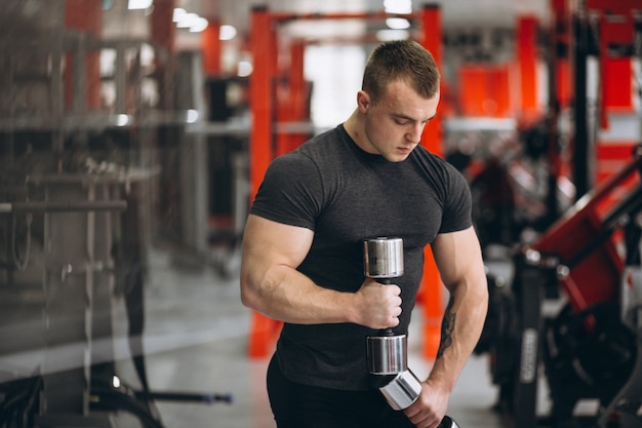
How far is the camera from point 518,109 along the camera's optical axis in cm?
1636

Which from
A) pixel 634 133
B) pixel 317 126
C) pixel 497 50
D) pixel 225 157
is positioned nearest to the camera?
pixel 317 126

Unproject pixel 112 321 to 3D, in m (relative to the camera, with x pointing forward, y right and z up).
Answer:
(3.76, -0.93, -0.48)

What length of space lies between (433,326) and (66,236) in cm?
276

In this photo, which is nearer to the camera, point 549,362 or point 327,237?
point 327,237

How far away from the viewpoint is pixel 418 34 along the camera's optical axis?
7.15 metres

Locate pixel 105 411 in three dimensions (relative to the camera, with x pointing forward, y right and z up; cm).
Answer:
(342, -88, -80)

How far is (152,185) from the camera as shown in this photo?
7.78m

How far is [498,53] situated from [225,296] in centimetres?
1012

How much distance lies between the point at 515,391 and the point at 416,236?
193cm

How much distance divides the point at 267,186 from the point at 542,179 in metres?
10.8

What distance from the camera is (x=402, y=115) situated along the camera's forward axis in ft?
6.26

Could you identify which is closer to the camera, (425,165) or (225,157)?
(425,165)

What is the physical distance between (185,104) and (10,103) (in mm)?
5927

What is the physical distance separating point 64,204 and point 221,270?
5384mm

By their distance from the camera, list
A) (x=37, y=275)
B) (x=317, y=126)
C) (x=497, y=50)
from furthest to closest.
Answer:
(x=497, y=50) → (x=317, y=126) → (x=37, y=275)

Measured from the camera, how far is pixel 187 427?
3936 millimetres

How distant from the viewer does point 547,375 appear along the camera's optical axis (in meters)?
3.84

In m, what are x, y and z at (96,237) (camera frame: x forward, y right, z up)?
(3.60, -0.96, -0.10)

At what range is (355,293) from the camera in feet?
6.30

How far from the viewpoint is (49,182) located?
3.22 m

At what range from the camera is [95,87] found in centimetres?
511

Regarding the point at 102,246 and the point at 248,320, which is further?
the point at 248,320
